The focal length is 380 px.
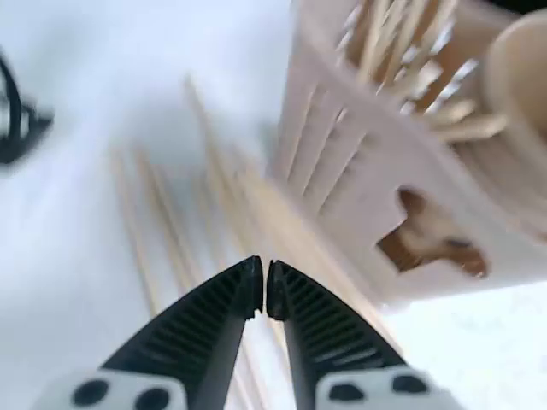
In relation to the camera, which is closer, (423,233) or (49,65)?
(423,233)

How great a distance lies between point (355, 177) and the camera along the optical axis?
0.192 m

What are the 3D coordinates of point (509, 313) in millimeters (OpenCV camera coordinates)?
(163, 78, 277)

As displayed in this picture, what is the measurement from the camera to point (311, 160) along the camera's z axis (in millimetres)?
219

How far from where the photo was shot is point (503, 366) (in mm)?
262

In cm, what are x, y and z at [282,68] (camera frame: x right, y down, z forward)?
(0.0, -12.0, 33.7)

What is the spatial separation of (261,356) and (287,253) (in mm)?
69

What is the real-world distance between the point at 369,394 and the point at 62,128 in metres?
0.294

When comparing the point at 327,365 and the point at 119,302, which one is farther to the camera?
the point at 119,302

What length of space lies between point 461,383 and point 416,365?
0.105 ft

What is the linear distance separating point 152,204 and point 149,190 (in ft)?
0.036

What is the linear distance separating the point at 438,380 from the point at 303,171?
6.41 inches

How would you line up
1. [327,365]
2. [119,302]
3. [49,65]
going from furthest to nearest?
[49,65] > [119,302] > [327,365]

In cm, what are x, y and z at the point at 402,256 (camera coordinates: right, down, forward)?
(6.5, 2.8, 20.9)

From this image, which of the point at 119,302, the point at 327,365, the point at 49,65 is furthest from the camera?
the point at 49,65

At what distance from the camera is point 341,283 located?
10.53 inches

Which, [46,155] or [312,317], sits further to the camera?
[46,155]

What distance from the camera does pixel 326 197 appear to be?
0.771 ft

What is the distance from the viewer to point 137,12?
343 millimetres

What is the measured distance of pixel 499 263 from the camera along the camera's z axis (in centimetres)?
14.9

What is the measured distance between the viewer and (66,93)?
0.299m

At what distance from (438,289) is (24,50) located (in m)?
0.353

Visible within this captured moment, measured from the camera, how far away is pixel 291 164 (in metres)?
0.247
